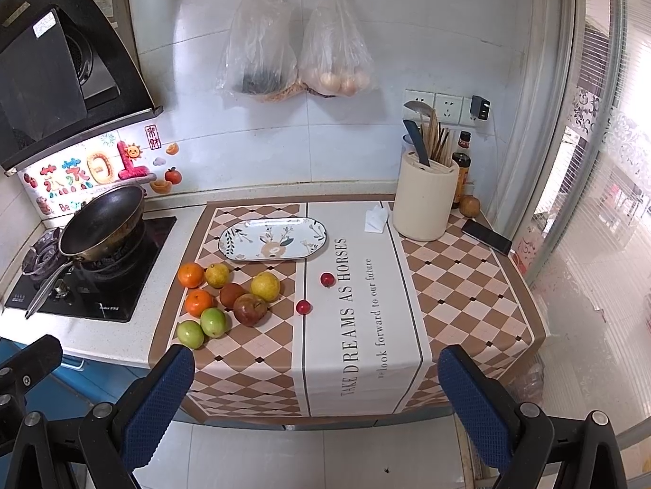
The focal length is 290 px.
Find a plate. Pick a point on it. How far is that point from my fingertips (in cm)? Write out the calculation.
Where the fingertips would meet: at (318, 344), depth: about 12.9 cm
Plate: at (261, 238), depth: about 77.1 cm
Ahead = object depth - fingertip depth = 77.1 - 12.9 = 64.2 cm
Right of the fingertips: about -14.7 cm
Down from the fingertips: about -10.1 cm
Straight-line distance = sqrt(ahead^2 + right^2 + down^2) = sqrt(64.2^2 + (-14.7)^2 + (-10.1)^2) = 66.6 cm
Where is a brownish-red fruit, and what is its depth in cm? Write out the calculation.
Location: (250, 307)
Edges: (237, 320), (260, 297)
Size in pixels = sqrt((260 - 237)^2 + (320 - 297)^2) = 33 px
Actual size: about 6.5 cm
Distance from the camera = focal length * actual size / size in pixels = 290 * 6.5 / 33 = 57.1 cm
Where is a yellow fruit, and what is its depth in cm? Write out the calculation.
Location: (264, 285)
Edges: (253, 278), (279, 293)
Size in pixels = sqrt((279 - 253)^2 + (293 - 278)^2) = 30 px
Actual size: about 6.3 cm
Distance from the camera = focal length * actual size / size in pixels = 290 * 6.3 / 30 = 60.9 cm
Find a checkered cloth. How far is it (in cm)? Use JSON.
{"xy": [466, 299], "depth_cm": 61.3}
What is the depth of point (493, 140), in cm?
75.7
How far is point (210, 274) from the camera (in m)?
0.638
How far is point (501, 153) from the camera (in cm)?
78.4
